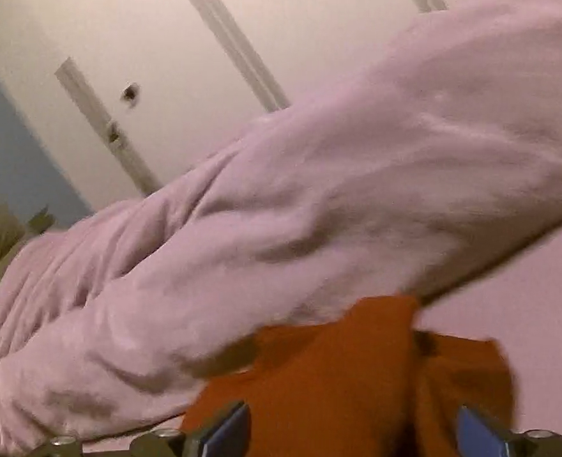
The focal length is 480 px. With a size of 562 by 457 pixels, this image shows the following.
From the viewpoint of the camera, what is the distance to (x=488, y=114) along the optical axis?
0.996 feet

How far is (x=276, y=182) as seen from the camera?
1.342ft

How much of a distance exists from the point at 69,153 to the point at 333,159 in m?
2.428

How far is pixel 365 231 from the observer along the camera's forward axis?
1.137 ft

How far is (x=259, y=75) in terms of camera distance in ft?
6.752

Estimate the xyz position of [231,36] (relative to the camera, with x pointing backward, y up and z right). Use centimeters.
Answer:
(-199.3, 85.2, -23.8)

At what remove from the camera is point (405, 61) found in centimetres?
34.9

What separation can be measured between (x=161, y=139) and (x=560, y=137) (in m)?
2.192

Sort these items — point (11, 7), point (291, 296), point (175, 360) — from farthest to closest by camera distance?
point (11, 7) → point (175, 360) → point (291, 296)

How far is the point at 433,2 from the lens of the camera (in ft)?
5.708

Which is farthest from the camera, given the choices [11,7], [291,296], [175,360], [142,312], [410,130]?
[11,7]

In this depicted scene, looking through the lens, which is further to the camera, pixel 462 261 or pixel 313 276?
pixel 313 276

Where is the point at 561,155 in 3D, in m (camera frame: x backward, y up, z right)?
(-0.276, 0.054, 0.182)

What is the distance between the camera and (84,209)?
2.575 metres

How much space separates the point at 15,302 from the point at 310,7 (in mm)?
1593

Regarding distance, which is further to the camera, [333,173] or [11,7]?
[11,7]

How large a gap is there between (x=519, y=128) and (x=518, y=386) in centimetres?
17.3

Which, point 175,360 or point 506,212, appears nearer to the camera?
point 506,212

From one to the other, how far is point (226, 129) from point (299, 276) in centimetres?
192.0

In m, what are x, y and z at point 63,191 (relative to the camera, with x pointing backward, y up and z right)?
(-2.484, 0.238, -1.222)

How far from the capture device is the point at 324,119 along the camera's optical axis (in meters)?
0.381

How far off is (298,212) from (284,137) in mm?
73

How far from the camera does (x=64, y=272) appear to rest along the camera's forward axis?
75.5cm
